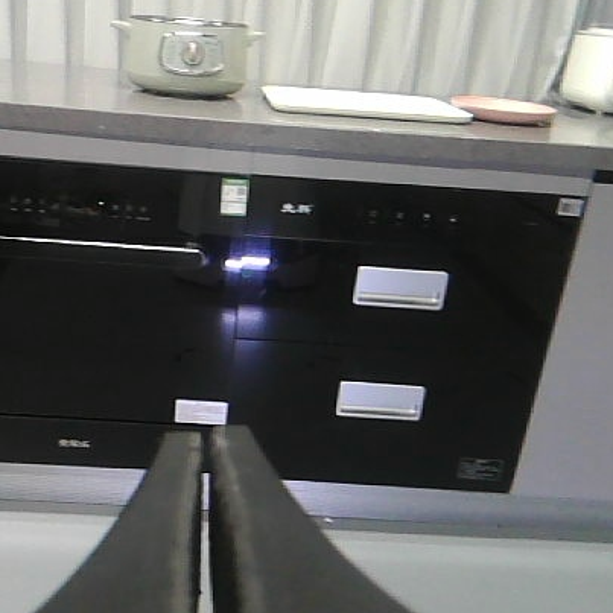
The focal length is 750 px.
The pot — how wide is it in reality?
About 13 cm.
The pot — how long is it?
It's 23 cm long.
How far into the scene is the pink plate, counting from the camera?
It's about 142 cm away.
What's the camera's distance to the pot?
It's 137 cm away.
